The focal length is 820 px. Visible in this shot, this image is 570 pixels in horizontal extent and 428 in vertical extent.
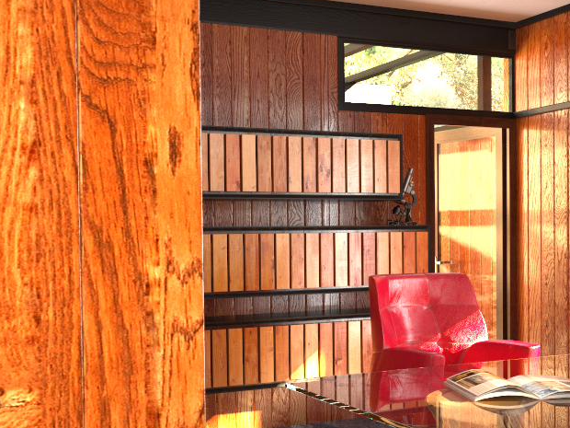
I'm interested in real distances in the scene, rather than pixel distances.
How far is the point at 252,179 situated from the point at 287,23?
3.55ft

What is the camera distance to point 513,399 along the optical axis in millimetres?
2545

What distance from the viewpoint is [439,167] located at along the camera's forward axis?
6216 mm

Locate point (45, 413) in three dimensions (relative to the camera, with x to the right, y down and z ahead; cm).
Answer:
(-27, 23, 91)

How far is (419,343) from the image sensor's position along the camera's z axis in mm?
3991

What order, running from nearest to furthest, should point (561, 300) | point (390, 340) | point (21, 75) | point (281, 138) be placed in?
point (21, 75)
point (390, 340)
point (281, 138)
point (561, 300)

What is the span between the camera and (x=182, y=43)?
100 centimetres

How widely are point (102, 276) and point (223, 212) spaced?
149 inches

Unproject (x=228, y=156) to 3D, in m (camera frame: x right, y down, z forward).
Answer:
(-0.31, -0.31, 4.42)

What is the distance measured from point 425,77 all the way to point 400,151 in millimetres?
740

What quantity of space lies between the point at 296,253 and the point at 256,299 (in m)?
0.43

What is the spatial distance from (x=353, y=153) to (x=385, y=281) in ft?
3.53

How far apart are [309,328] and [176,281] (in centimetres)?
367

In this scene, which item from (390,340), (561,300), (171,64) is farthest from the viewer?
(561,300)

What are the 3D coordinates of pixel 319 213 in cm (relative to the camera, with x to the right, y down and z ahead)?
(21, 0, 502)

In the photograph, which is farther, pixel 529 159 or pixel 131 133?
pixel 529 159

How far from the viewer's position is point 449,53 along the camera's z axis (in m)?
5.52

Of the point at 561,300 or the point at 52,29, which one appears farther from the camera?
the point at 561,300

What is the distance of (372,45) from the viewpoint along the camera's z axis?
17.2 feet

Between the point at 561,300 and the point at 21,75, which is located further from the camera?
the point at 561,300

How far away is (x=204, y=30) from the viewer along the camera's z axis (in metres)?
4.72

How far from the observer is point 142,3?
38.6 inches

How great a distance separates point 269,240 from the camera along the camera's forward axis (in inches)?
178
